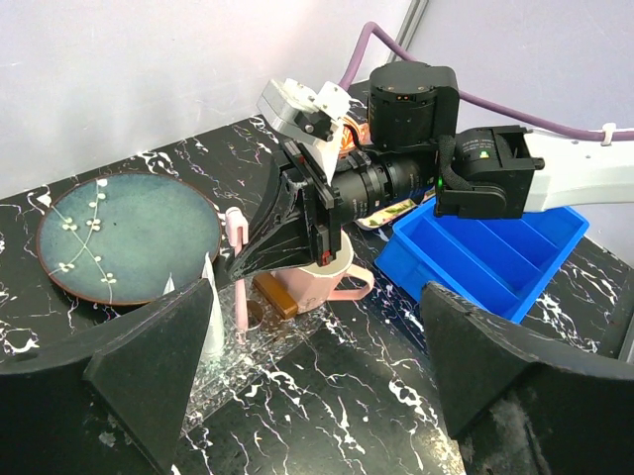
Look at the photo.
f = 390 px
Q1. distance camera pixel (21,254)
Measure in cm. Answer in a sentence.
A1. The camera is 45.4 centimetres from pixel (21,254).

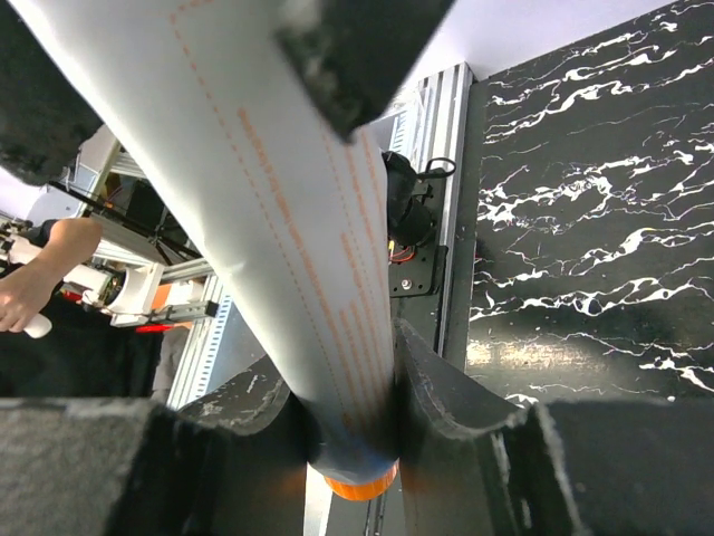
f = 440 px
Q2. distance camera pixel (158,274)
Measure in cm. Answer in a sentence.
A2. The camera is 108.3 centimetres from pixel (158,274).

